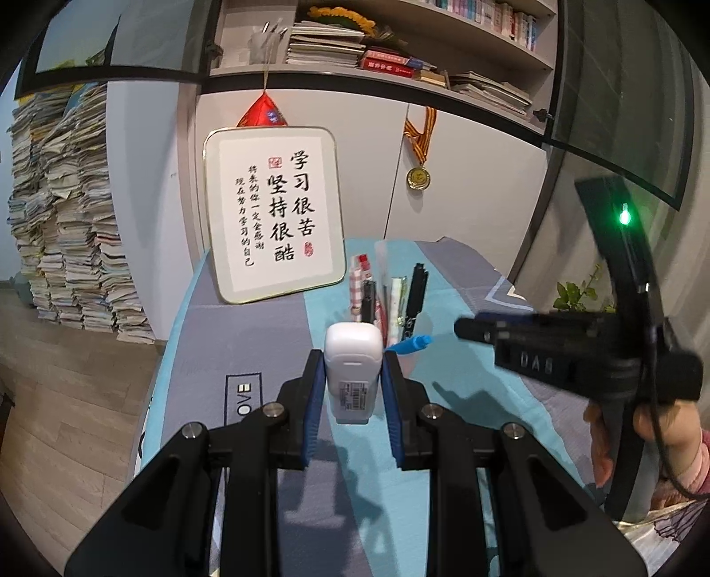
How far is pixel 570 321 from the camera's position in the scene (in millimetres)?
149

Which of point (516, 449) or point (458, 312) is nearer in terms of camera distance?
point (516, 449)

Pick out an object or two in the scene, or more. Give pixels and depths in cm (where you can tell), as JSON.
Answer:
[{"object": "white correction-tape case", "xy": [354, 369], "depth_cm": 10.9}, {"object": "medal", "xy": [418, 178], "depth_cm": 65.6}, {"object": "black marker", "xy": [415, 293], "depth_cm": 22.8}, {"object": "framed calligraphy sign", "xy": [275, 213], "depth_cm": 34.8}, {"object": "clear pen cup", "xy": [406, 360]}]

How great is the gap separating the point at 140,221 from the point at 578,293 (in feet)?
3.721

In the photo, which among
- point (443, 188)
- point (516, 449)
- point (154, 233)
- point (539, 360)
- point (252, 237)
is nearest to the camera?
point (516, 449)

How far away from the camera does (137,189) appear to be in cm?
47.8

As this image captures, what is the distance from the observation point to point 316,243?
0.384 meters

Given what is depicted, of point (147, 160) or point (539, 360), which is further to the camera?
point (147, 160)

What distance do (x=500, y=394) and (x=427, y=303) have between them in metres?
0.178

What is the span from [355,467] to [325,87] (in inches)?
27.84

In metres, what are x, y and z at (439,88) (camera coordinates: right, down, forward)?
(0.217, -0.523, 0.540)

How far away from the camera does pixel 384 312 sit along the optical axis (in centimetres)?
24.3

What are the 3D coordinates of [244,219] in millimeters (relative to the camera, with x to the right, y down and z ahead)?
(-147, -93, 328)

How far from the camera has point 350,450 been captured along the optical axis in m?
0.212

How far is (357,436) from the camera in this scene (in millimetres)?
225

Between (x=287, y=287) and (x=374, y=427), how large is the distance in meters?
0.224

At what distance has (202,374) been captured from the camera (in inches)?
9.76

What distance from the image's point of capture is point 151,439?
0.562 ft
